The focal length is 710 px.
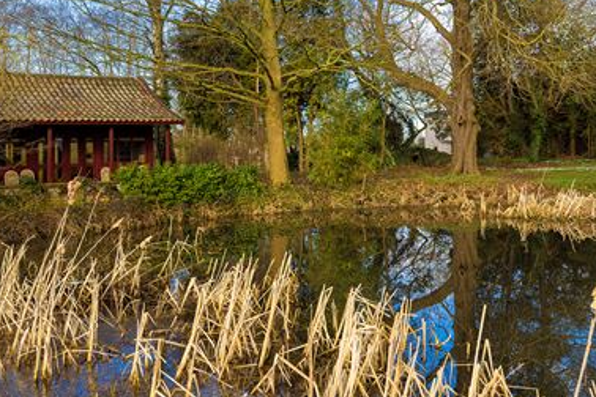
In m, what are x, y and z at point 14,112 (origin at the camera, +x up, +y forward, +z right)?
(2.61, 22.28, -8.41)

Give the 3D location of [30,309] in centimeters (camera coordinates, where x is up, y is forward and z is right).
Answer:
(-98, 675, -236)

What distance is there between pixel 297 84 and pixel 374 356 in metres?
19.6

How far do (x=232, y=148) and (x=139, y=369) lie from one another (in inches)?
865

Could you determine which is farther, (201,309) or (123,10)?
(123,10)

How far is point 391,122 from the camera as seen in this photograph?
31226 mm

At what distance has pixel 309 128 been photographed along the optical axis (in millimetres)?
19910

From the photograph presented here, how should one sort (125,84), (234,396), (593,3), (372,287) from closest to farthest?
1. (234,396)
2. (372,287)
3. (593,3)
4. (125,84)

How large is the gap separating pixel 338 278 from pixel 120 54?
10953 millimetres

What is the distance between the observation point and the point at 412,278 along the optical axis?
1016cm

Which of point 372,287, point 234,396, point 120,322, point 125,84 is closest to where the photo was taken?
point 234,396

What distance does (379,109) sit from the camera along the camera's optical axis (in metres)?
21.1

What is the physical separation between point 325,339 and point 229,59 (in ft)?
70.2

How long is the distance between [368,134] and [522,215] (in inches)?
186

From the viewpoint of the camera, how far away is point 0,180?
903 inches

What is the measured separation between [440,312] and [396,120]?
23851 millimetres

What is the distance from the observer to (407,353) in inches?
250

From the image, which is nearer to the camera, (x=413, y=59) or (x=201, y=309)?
(x=201, y=309)

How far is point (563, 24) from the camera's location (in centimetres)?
1870

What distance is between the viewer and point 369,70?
68.6 ft

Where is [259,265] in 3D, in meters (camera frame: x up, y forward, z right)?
(-1.02, 11.15, -0.57)

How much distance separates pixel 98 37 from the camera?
755 inches

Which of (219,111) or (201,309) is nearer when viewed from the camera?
(201,309)
